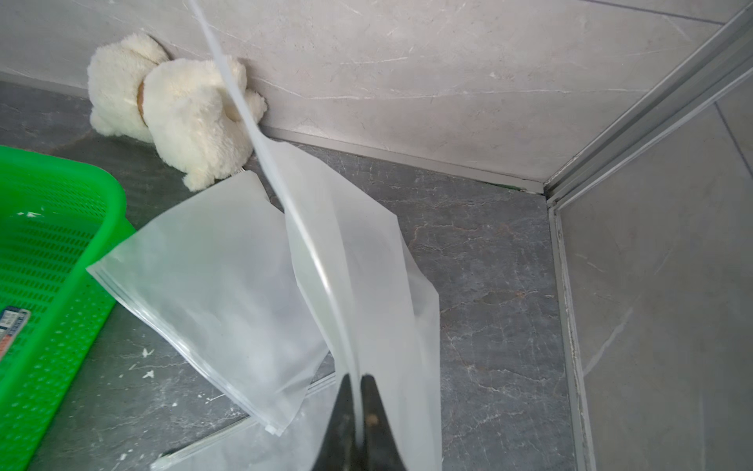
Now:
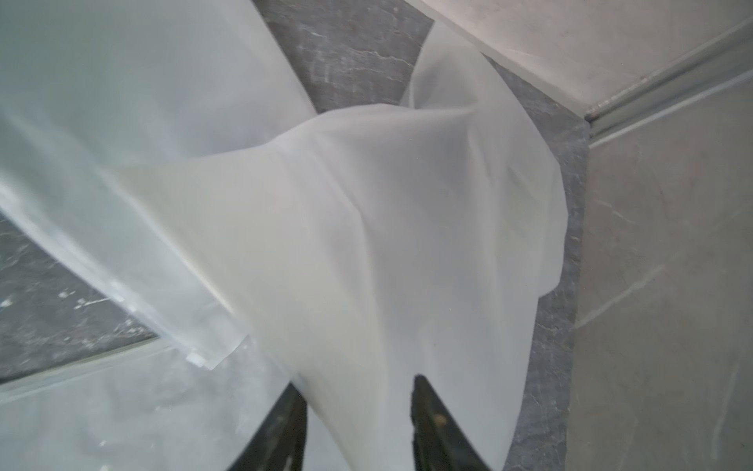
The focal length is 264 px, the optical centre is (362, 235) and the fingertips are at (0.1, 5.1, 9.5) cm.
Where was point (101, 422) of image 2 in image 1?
out of view
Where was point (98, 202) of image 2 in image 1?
[220, 343]
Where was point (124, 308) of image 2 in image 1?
[232, 400]
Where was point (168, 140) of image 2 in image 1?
[248, 301]
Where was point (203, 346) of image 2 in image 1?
[274, 420]
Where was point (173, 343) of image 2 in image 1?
[257, 419]
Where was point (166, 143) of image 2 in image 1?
[247, 303]
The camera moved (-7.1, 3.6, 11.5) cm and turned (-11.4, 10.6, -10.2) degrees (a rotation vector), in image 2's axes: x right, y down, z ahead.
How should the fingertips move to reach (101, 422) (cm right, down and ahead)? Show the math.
Same point in image 1: out of view, so can't triangulate
Estimated depth: about 15.9 cm
Right of the camera: about -15.7 cm
Down from the camera: about 10.5 cm
From the fingertips = (right, down, depth) - fingertips = (-15.7, 10.5, 15.9) - (0.1, 5.1, 9.5) = (-15.8, 5.4, 6.4) cm
If I closed now, would that point be between the fingertips? no
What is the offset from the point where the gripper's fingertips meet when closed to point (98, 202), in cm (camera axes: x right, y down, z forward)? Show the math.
Same point in image 1: (220, 343)
Lens distortion: small, but non-square pixels can throw off triangulation
Estimated depth: about 14.5 cm
Right of the camera: about -14.6 cm
Down from the camera: about -1.7 cm
From the fingertips = (right, down, depth) - fingertips = (-14.6, -1.7, 14.5) - (0.1, 5.1, 9.5) = (-14.7, -6.8, 5.0) cm
If I closed now, would that point be between the fingertips? no
